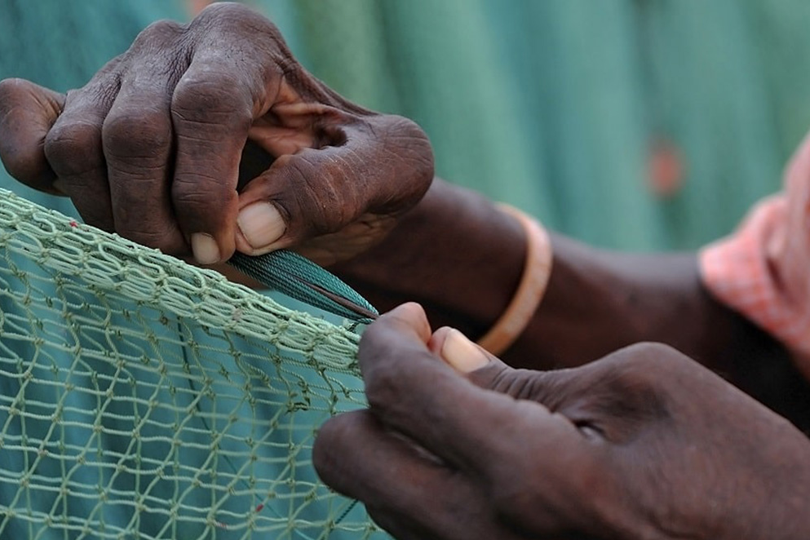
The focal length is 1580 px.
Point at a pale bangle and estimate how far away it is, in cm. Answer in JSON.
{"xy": [526, 285], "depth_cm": 63.2}
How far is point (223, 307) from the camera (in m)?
0.429
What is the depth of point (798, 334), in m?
0.661
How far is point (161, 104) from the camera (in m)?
0.430
